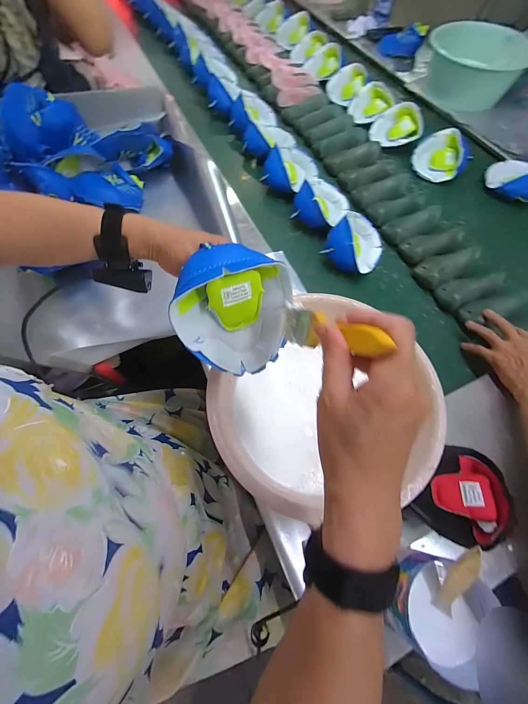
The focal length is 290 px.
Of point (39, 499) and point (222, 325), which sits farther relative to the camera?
point (222, 325)

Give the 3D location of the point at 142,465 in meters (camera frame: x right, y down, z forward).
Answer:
(-0.126, 0.119, 0.304)

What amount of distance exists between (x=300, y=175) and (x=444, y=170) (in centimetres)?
42.0

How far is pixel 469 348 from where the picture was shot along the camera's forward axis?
575mm

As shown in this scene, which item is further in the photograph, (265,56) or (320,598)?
(265,56)

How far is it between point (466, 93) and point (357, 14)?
0.654 m

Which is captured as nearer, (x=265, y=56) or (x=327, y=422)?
(x=327, y=422)

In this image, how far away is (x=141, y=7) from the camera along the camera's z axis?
1188 millimetres

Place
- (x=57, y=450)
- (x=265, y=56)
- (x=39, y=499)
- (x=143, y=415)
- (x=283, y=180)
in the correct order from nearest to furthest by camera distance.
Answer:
1. (x=39, y=499)
2. (x=57, y=450)
3. (x=143, y=415)
4. (x=283, y=180)
5. (x=265, y=56)

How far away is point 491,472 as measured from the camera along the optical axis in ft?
1.397

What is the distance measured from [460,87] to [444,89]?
0.155 ft

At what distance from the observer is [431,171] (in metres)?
0.852

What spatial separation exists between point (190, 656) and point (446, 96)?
5.137 ft

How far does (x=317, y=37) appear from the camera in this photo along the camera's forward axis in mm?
1089

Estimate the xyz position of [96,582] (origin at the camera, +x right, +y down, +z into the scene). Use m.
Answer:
(-0.099, 0.136, 0.171)

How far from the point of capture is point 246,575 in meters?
0.415

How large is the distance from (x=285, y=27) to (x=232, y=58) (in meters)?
0.299

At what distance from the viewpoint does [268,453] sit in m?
0.436

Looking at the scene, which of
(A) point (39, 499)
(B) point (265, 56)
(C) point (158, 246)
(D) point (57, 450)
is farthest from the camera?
(B) point (265, 56)

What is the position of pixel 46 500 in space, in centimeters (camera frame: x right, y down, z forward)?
(-13.1, 9.0, 17.5)

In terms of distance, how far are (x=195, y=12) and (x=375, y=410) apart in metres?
1.928

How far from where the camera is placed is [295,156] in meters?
0.794

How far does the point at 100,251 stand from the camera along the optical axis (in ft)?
1.144
